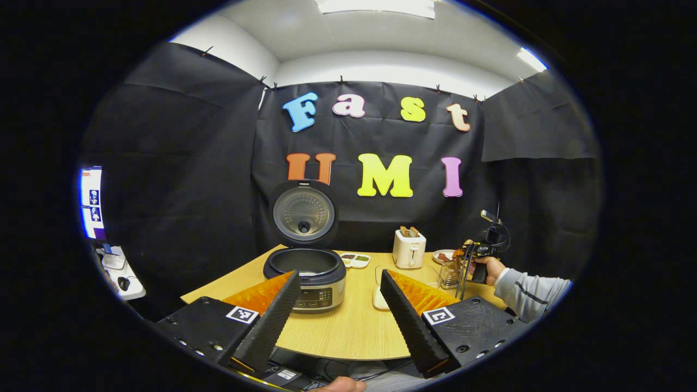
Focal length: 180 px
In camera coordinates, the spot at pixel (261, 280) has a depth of 51 centimeters.
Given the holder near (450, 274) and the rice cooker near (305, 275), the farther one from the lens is the holder.
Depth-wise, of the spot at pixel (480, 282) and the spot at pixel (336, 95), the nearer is the spot at pixel (480, 282).
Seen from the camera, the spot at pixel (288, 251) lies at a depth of 49 centimeters.
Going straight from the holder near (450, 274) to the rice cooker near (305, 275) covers 49 centimeters.
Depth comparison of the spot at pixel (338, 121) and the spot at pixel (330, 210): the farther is the spot at pixel (338, 121).
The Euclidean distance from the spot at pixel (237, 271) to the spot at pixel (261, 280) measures 13 centimeters.
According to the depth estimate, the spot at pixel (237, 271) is 53 centimeters from the camera.
